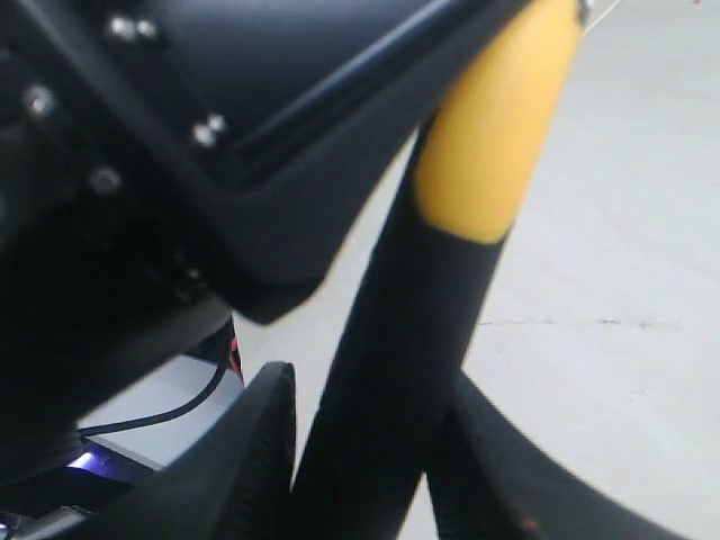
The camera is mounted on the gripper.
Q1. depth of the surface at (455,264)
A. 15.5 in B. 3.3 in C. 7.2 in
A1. B

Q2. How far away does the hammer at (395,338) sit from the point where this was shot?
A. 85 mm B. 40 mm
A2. A

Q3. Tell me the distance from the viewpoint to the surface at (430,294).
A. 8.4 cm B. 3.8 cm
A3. A

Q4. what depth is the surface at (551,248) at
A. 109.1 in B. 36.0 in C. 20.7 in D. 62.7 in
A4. C

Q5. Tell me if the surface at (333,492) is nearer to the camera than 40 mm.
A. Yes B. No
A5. B

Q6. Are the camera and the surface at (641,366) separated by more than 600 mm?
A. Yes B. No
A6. B

